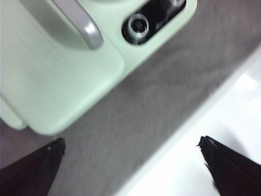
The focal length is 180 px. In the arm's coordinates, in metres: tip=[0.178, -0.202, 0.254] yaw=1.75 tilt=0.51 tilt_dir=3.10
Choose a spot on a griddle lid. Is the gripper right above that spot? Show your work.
Griddle lid: at (53, 73)
Going straight down, the gripper lands at: (118, 130)
Offset right in the picture ≈ -0.095 m
Offset up in the picture ≈ 0.082 m
Picture right, in the arm's axes = (cos(yaw), sin(yaw)) = (cos(1.75), sin(1.75)) = (-0.178, 0.984)
Picture up, in the arm's axes = (-sin(yaw), cos(yaw)) = (-0.984, -0.178)
Move = offset right × picture right + offset up × picture up = -0.095 × (-0.178, 0.984) + 0.082 × (-0.984, -0.178) = (-0.064, -0.108) m
New position = tip + move = (0.178, -0.202) + (-0.064, -0.108) = (0.114, -0.310) m
Distance to move = √((-0.064)² + (-0.108)²) = 0.126 m
Lined up (within 0.02 m)? 0.126 ≥ 0.02, so no
